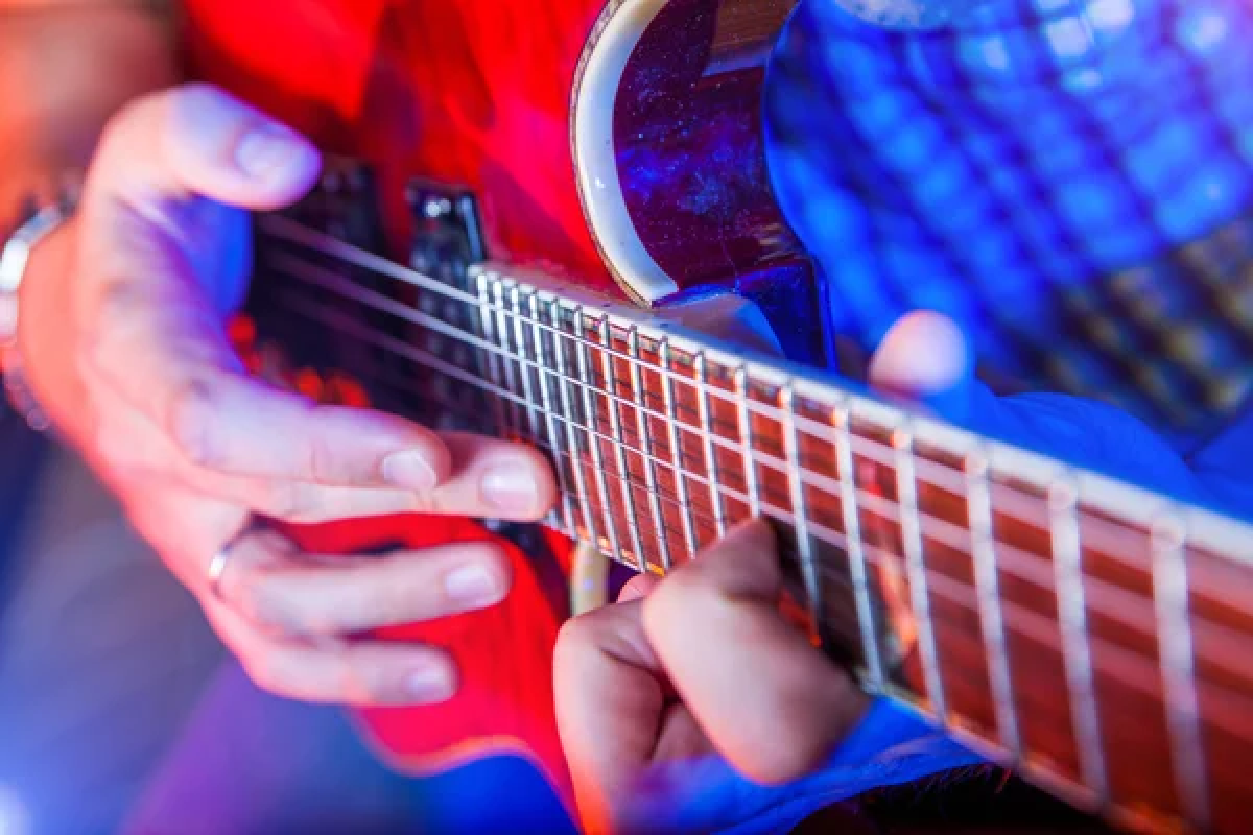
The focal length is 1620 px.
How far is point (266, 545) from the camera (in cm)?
35.4
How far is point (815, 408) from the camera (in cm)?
24.4
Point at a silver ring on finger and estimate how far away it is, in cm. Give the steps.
Position in the image: (228, 554)
Edges: (209, 591), (251, 516)
Apparent span = sqrt((251 - 209)^2 + (591 - 516)^2) = 86 px
Real span ≈ 1.9 cm
Depth = focal length * real span / apparent span = 1620 * 1.9 / 86 = 35.8 cm
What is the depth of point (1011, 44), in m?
0.293
